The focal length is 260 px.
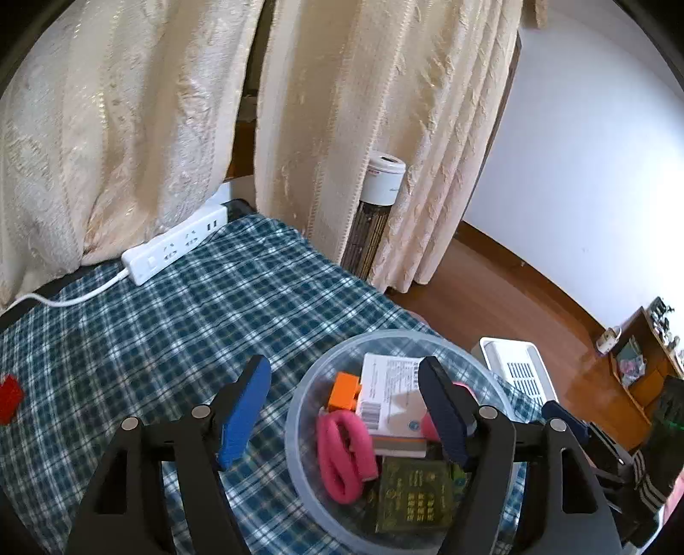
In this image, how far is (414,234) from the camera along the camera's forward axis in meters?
1.195

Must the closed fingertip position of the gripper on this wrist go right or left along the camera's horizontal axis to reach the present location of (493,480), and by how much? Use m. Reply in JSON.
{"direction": "right", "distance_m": 0.038}

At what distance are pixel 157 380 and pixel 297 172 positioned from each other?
42.7 cm

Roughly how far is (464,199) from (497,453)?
1.360m

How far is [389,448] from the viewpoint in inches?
7.04

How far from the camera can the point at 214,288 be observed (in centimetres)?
30.2

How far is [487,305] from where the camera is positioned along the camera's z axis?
5.404ft

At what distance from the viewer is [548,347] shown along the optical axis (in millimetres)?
1470

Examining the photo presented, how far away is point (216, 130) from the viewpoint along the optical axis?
25.4 cm

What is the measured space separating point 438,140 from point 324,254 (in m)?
0.652

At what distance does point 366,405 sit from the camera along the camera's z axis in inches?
8.24

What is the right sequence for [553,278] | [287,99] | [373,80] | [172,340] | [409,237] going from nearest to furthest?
[172,340]
[373,80]
[287,99]
[409,237]
[553,278]

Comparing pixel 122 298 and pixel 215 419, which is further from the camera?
pixel 122 298

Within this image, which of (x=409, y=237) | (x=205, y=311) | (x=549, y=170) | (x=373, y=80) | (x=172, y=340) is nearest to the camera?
(x=172, y=340)

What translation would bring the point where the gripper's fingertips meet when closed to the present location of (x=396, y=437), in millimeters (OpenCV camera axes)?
(44, 86, 56)

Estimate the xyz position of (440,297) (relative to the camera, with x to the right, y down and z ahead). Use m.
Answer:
(0.616, 0.052, 1.587)

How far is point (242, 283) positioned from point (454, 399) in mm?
295

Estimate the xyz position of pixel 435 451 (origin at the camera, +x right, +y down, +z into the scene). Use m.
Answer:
(0.077, 0.135, 0.179)

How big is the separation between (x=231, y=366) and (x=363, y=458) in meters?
0.149

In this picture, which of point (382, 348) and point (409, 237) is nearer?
point (382, 348)

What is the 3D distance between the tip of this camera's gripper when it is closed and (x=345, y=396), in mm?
92

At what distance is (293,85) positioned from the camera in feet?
1.173

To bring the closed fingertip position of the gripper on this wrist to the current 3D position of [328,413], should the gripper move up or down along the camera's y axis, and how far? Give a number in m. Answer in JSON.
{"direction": "down", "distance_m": 0.071}

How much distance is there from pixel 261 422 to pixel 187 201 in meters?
0.270

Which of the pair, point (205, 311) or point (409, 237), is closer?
point (205, 311)

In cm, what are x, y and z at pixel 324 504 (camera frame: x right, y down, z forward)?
(-1.4, 15.9, 14.6)

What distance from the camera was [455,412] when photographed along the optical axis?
75 mm
